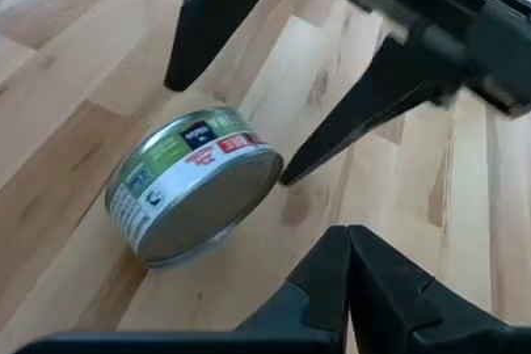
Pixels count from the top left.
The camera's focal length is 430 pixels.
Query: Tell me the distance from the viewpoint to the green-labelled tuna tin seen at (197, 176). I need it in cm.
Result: 17.6 centimetres
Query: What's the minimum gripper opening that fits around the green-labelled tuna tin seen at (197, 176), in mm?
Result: 72 millimetres
